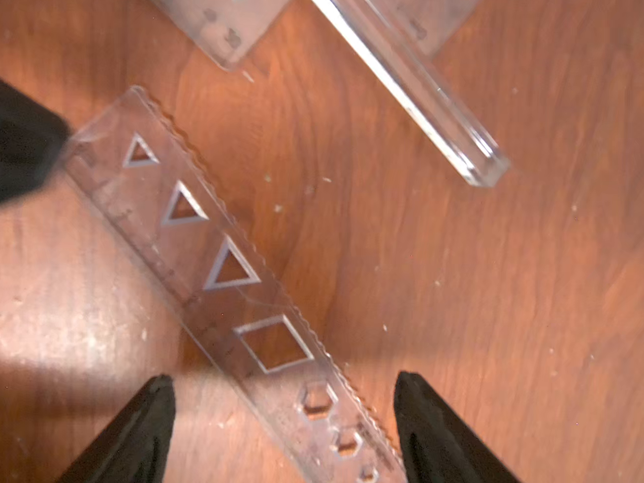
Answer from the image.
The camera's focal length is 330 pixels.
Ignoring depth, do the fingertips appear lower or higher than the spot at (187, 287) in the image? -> lower
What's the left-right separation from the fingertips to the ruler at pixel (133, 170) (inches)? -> 2 inches left
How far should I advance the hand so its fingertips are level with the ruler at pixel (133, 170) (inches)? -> 1 inch
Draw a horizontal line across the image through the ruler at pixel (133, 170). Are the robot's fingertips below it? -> yes
